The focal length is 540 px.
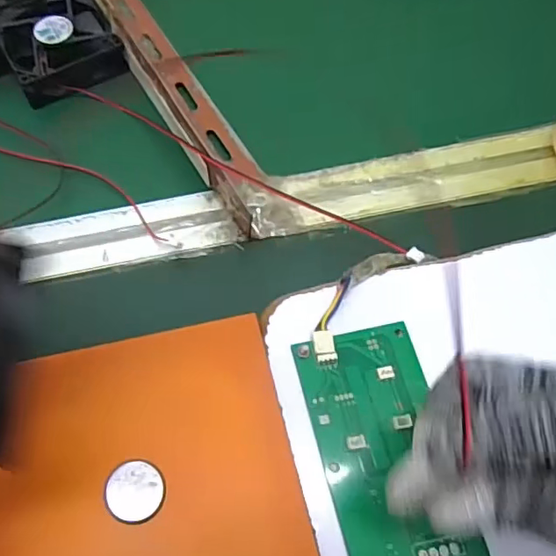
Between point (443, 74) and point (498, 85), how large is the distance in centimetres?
5.7

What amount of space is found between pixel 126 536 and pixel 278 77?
1.513ft

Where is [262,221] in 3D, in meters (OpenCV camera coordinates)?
(-0.011, -0.036, 0.352)

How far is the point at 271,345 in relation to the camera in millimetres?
304

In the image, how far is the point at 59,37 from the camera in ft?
1.29

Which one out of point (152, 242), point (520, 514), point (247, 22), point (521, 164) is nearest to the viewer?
point (520, 514)

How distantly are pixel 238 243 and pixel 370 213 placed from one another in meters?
0.09

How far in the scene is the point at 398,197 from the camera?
0.37 m

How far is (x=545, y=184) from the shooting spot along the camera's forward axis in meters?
0.38

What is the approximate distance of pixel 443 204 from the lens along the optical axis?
373 millimetres

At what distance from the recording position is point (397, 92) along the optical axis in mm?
595

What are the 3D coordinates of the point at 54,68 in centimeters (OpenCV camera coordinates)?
(-16.2, -15.2, 38.5)

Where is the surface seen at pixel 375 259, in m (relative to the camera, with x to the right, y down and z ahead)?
(0.056, -0.010, 0.328)

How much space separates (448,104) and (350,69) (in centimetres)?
11.1

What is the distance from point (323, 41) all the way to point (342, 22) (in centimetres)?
2.4

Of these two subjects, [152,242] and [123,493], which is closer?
[123,493]

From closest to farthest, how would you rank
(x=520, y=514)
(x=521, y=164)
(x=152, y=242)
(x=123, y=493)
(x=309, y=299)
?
(x=520, y=514)
(x=123, y=493)
(x=309, y=299)
(x=152, y=242)
(x=521, y=164)

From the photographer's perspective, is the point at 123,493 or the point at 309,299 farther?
the point at 309,299

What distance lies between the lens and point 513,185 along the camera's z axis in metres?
0.39

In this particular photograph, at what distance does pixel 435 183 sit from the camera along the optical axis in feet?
1.24

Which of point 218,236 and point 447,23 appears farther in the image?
point 447,23

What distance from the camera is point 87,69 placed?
1.315ft

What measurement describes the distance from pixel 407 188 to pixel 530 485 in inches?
8.50
